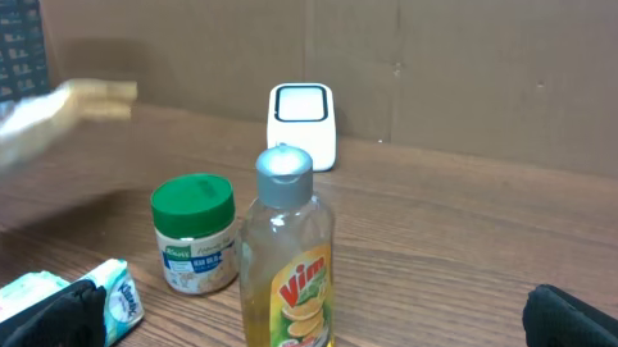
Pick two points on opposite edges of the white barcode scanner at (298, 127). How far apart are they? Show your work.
Physical size ≈ 8.8 cm
Opposite edges: (268, 127), (335, 127)
Size in the image = 335 - 268 = 67 px
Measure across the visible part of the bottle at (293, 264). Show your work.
Physical size ≈ 5.4 cm
Opposite edges: (240, 264), (331, 264)
Size in the image = 331 - 240 = 91 px
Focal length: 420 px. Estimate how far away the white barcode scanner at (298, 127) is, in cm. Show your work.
Distance from the camera = focal length * physical size / size in the image = 420 * 8.8 / 67 = 55.2 cm
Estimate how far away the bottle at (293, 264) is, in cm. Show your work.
Distance from the camera = focal length * physical size / size in the image = 420 * 5.4 / 91 = 24.9 cm
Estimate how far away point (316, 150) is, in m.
0.547
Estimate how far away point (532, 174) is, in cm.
55.5
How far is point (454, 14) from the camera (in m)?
0.548
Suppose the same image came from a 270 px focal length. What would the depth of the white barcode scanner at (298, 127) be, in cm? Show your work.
Distance from the camera = focal length * physical size / size in the image = 270 * 8.8 / 67 = 35.5 cm
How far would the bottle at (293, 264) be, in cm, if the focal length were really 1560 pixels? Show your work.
Distance from the camera = focal length * physical size / size in the image = 1560 * 5.4 / 91 = 92.6 cm
